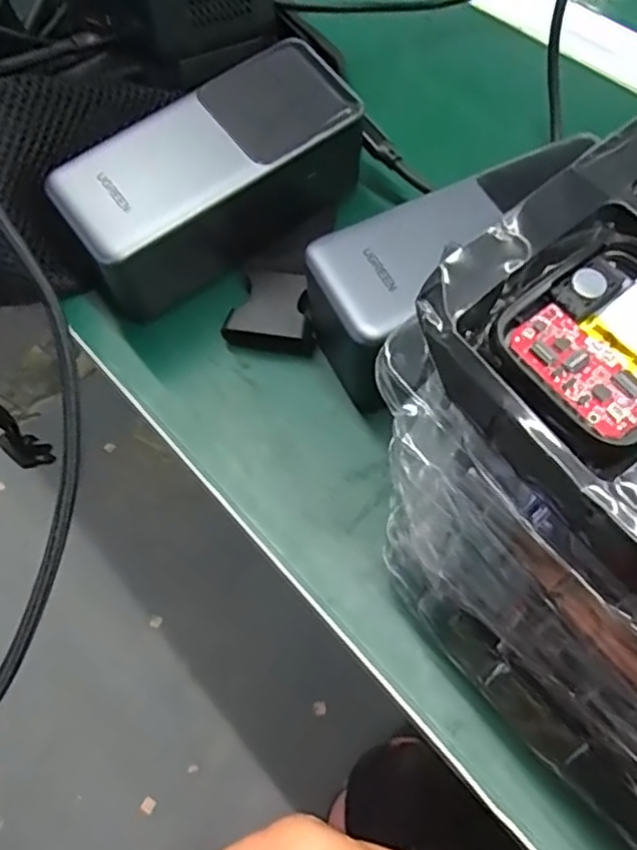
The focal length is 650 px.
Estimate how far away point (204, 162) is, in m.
0.259
